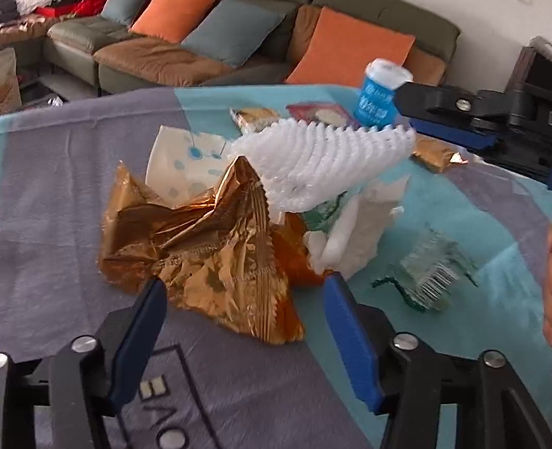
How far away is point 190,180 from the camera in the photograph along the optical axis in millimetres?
185

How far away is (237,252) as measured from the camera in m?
0.142

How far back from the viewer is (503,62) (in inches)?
38.99

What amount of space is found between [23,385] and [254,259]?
0.105 m

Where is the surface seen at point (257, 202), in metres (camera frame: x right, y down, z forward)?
(-0.008, -0.010, 0.144)

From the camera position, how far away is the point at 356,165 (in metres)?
0.180

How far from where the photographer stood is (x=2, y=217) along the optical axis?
139 millimetres

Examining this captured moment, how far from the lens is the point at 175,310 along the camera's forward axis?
14.3 centimetres

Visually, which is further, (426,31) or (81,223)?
(426,31)

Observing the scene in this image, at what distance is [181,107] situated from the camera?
0.280m

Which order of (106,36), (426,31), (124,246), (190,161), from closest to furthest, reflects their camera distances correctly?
(124,246)
(190,161)
(426,31)
(106,36)

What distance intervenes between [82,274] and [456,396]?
0.162 metres

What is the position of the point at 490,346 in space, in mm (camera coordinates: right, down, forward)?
(148, 86, 172)

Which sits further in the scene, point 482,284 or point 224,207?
point 482,284

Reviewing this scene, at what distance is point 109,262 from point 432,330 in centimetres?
18.3

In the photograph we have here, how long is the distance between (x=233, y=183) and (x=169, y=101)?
0.619 ft

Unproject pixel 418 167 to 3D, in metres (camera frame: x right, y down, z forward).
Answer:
(0.163, -0.061, 0.335)

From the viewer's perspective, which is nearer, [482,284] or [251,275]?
[251,275]

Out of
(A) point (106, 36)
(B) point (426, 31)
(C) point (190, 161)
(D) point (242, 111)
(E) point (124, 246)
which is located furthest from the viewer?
(A) point (106, 36)

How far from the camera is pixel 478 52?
1.027m

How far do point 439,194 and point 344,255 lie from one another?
189 millimetres

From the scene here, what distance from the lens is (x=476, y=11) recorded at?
927mm

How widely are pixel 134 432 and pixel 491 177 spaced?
46.4 centimetres
